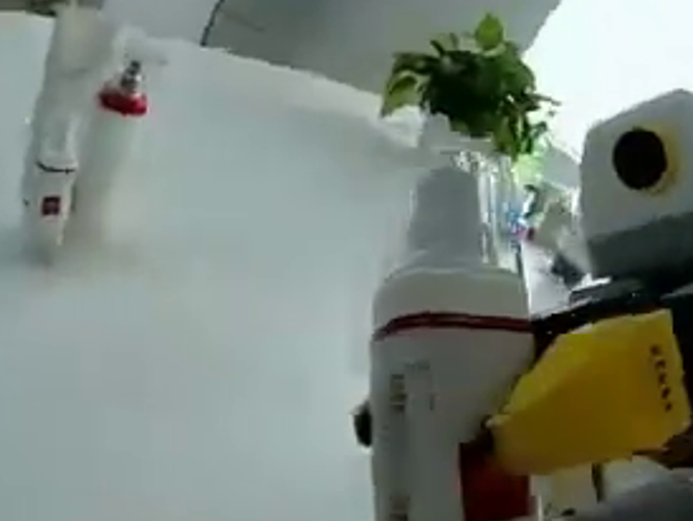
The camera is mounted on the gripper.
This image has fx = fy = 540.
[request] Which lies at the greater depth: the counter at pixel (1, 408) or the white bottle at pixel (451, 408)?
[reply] the counter
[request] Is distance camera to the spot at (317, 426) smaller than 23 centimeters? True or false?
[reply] false
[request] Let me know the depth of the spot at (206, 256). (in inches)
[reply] 19.6 inches
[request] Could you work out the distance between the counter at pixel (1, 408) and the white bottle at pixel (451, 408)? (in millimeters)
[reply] 283 millimeters
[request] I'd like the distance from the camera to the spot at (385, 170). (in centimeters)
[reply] 103.2 centimeters
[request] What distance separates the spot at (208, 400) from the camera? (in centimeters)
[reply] 34.7 centimeters
